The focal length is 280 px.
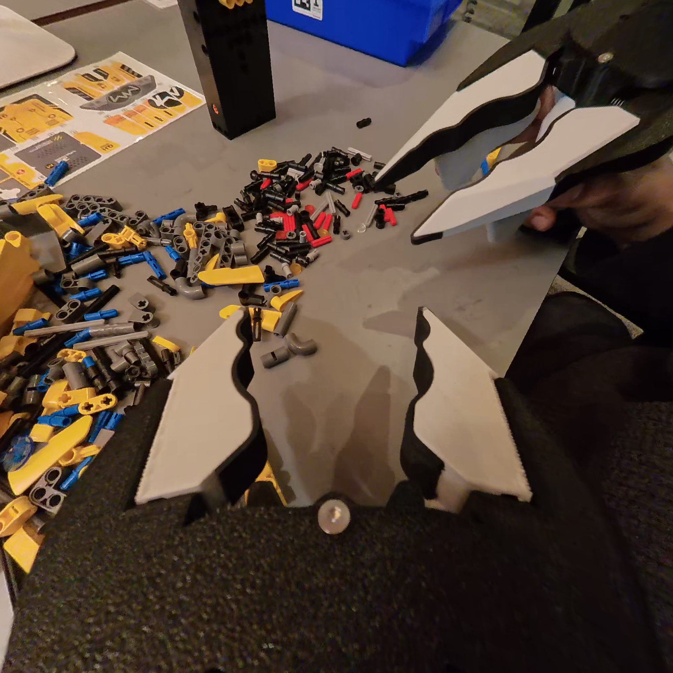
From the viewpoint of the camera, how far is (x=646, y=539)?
115 mm

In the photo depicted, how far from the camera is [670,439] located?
0.13 m

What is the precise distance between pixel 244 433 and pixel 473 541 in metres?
0.05

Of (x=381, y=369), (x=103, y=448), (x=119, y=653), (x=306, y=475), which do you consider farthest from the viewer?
(x=381, y=369)

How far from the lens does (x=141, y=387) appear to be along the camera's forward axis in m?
0.15

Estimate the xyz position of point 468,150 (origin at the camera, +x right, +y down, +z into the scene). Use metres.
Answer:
(0.083, -0.117, 0.178)

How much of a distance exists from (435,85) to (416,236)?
0.30 metres

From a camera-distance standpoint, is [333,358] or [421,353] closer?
[421,353]

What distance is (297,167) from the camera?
23.8 centimetres

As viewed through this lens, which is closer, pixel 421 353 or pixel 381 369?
pixel 421 353

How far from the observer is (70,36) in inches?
12.06

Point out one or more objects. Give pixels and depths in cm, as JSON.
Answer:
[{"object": "sticker sheet", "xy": [91, 109], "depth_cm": 25.8}, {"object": "blue bin", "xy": [364, 25], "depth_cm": 32.0}, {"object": "short grey tube", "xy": [274, 358], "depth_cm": 16.6}, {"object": "tall black block", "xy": [233, 65], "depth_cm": 21.9}, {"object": "grey table", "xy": [455, 291], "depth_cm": 20.6}, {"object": "pins", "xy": [313, 211], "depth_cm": 22.5}]

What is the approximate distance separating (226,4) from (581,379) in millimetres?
349

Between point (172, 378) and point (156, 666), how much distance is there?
0.07 m

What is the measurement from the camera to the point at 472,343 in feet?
0.62

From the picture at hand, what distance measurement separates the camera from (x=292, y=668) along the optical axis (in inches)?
1.44

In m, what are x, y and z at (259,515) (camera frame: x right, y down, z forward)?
(-0.014, 0.033, 0.052)

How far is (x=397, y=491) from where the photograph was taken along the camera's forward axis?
59 millimetres
